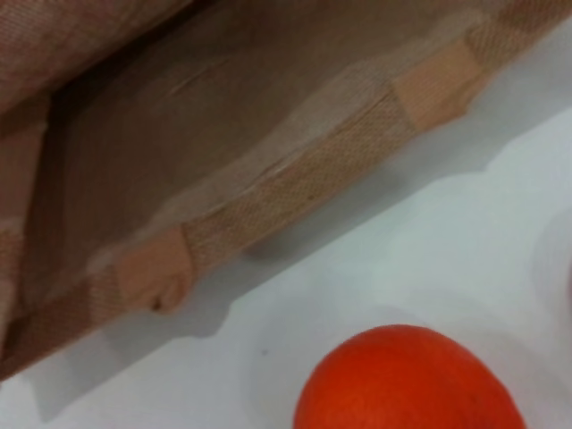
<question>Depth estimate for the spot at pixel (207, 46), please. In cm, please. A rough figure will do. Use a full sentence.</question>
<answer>Along the camera's viewing axis, the spot at pixel (207, 46) is 32cm out.</answer>
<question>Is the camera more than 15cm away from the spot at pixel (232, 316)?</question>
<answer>yes</answer>
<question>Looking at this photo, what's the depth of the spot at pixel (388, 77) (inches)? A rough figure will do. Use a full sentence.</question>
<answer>The camera sees the spot at pixel (388, 77) at a depth of 9in.</answer>
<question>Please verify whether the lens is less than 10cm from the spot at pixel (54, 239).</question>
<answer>no</answer>
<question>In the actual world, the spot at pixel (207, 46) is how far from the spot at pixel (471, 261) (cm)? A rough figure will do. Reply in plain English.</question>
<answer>Straight-line distance, the spot at pixel (207, 46) to the spot at pixel (471, 261): 19cm.</answer>
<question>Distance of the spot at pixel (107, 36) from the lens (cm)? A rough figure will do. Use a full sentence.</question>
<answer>The distance from the camera to the spot at pixel (107, 36) is 28cm.</answer>
